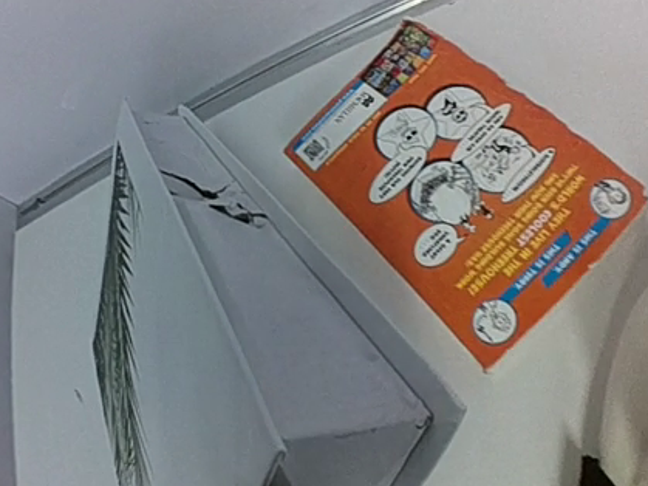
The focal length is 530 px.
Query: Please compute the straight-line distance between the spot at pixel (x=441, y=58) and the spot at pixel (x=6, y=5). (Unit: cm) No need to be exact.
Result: 33 centimetres
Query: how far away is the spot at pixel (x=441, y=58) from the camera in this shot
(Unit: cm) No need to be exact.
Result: 32 centimetres
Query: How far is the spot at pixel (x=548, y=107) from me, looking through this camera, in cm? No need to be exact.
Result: 31 centimetres
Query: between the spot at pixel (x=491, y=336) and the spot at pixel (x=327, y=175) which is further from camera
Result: The spot at pixel (x=327, y=175)
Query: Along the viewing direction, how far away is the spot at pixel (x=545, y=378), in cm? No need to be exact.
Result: 26 centimetres
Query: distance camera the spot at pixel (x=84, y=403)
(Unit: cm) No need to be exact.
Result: 37 centimetres
